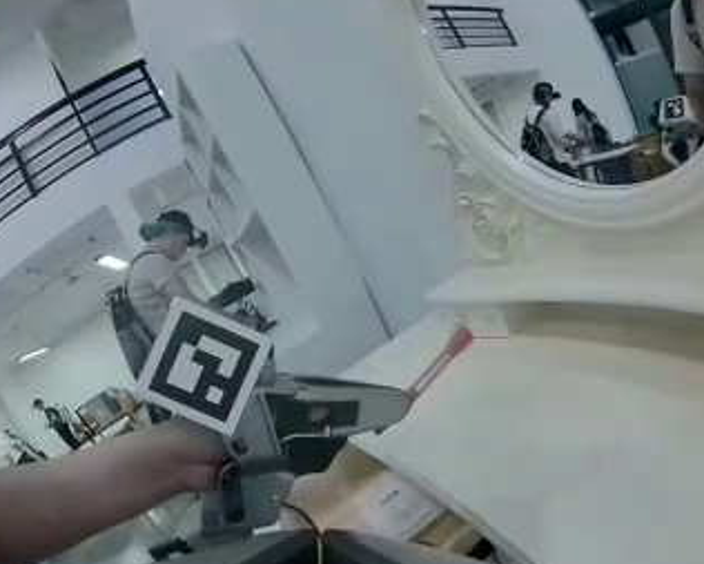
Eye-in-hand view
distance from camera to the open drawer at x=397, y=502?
roughly 47.0 centimetres
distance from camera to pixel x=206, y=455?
roughly 19.4 centimetres
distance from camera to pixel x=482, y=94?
roughly 56.7 centimetres
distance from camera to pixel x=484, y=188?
roughly 60.5 centimetres
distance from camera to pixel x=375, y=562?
roughly 6.8 centimetres
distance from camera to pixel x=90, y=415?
roughly 306.9 centimetres
